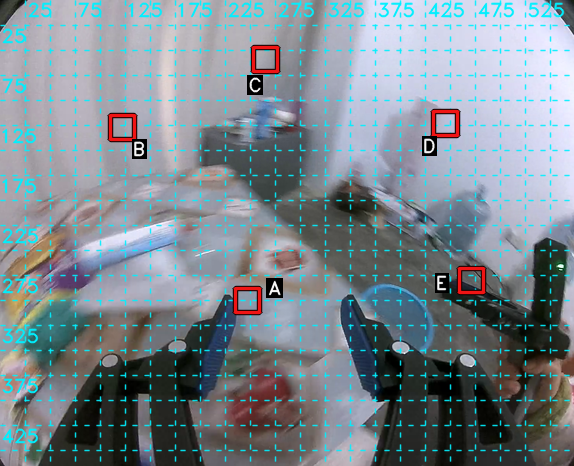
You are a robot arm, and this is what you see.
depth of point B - 0.82 metres
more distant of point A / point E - point E
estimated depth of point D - 1.15 metres
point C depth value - 1.09 metres
